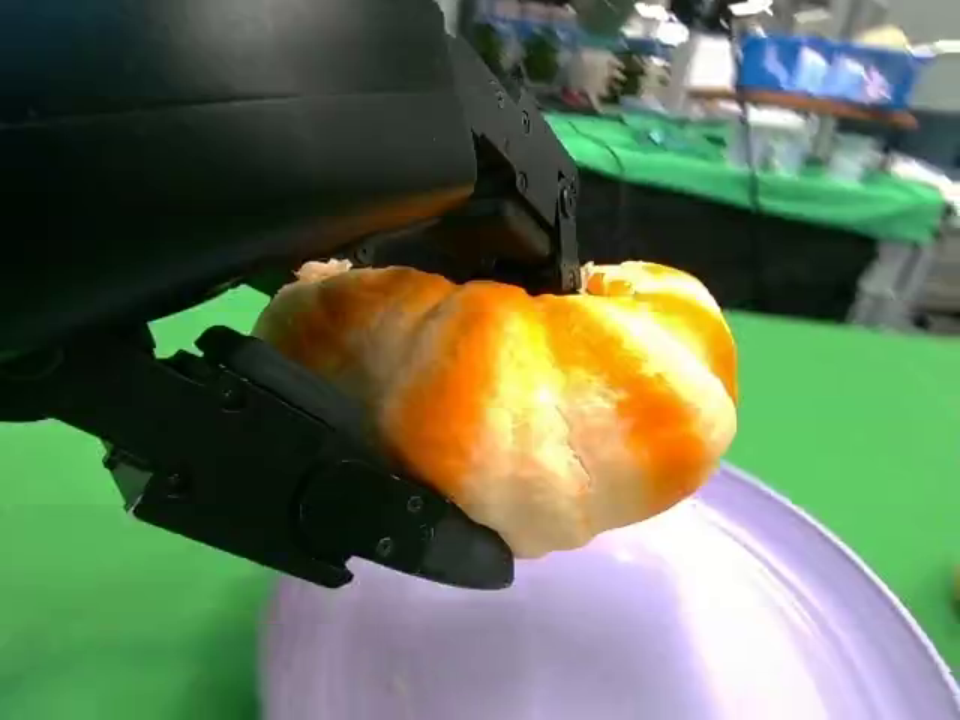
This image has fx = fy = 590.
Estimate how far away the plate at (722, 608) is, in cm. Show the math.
Physical span ≈ 20.3 cm
Opposite edges: (276, 592), (888, 592)
Span in pixels = 888 − 276 = 612 px
Depth = focal length × physical span ÷ span in pixels = 590 × 20.3 ÷ 612 = 19.6 cm
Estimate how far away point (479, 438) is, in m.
0.103
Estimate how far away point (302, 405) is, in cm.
9.0
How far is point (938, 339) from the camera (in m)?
0.514
